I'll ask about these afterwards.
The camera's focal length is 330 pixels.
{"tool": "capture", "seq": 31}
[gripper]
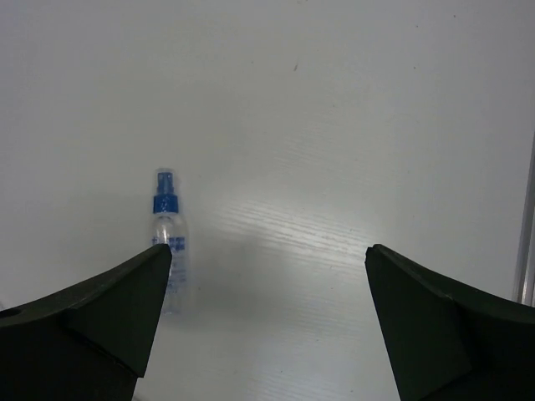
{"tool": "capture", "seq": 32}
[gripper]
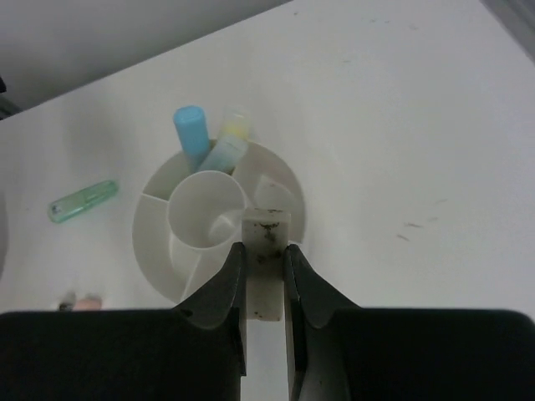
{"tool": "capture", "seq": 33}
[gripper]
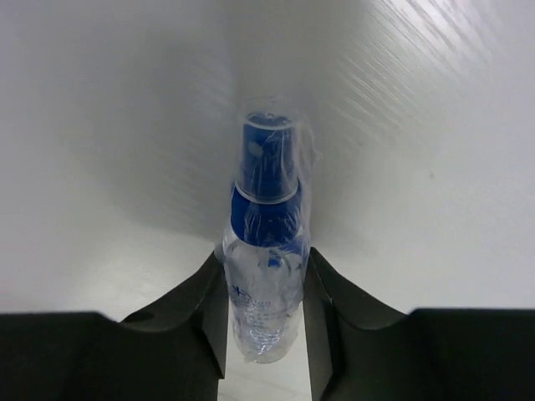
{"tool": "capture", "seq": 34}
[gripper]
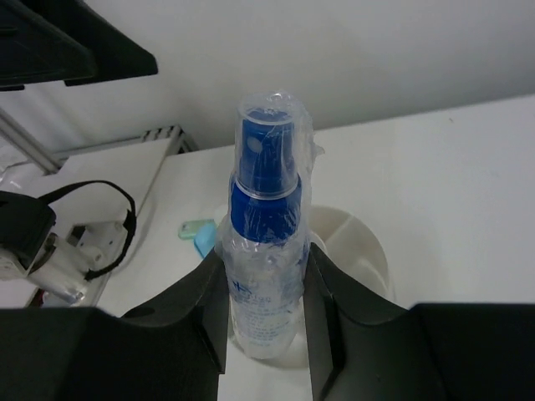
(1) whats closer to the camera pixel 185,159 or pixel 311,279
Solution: pixel 311,279
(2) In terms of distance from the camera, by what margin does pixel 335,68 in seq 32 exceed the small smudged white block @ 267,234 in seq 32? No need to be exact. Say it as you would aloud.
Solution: two hundred seventy-five millimetres
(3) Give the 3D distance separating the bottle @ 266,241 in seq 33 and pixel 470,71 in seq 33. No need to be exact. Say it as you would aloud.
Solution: seventy-eight millimetres
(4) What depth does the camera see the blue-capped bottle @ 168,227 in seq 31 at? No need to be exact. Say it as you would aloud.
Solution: two hundred ninety-five millimetres
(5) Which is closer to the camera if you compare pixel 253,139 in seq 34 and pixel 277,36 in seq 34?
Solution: pixel 253,139 in seq 34
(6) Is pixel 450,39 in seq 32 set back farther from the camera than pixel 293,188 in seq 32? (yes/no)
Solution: yes
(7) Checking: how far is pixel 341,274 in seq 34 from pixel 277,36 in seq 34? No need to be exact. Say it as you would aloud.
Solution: five hundred three millimetres
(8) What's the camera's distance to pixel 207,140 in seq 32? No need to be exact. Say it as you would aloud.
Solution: two hundred seventy-one millimetres
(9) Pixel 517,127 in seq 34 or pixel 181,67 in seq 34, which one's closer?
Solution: pixel 517,127 in seq 34
